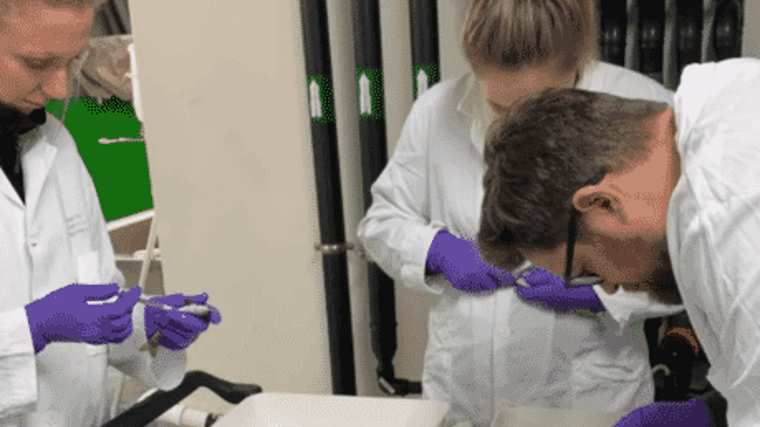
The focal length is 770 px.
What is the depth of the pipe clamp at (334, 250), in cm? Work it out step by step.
Opposite edges: (314, 250), (354, 248)
True span ≈ 10.8 cm
Span in pixels = √((354 - 314)² + (250 - 248)²) = 40 px
Depth = focal length × true span / span in pixels = 770 × 10.8 / 40 = 207.9 cm
